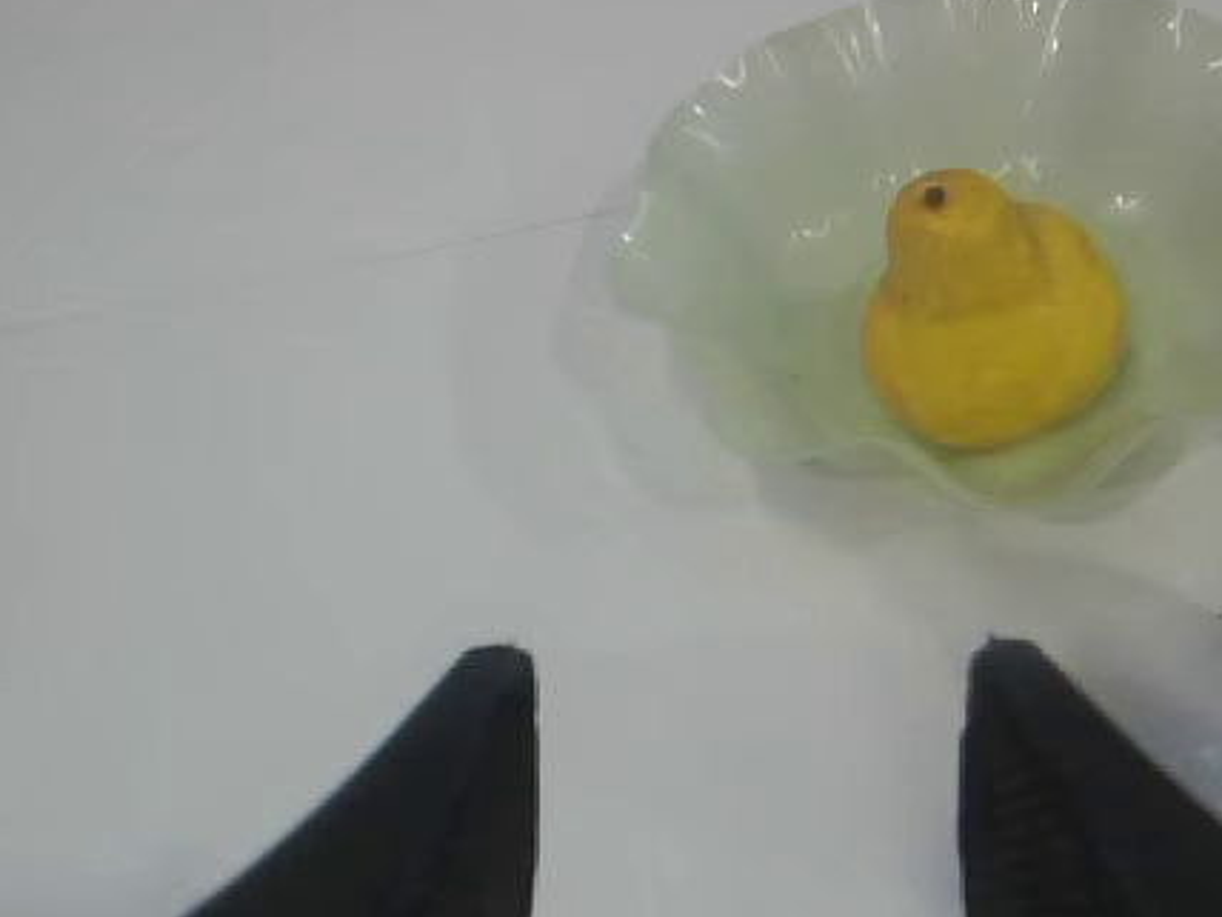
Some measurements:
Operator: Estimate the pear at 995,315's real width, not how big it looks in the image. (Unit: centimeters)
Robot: 7.1 centimeters
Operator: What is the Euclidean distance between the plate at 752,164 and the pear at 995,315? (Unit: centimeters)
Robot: 12.3 centimeters
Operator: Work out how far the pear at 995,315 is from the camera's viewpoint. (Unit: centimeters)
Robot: 37.5 centimeters
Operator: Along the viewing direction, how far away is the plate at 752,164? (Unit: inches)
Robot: 18.3 inches
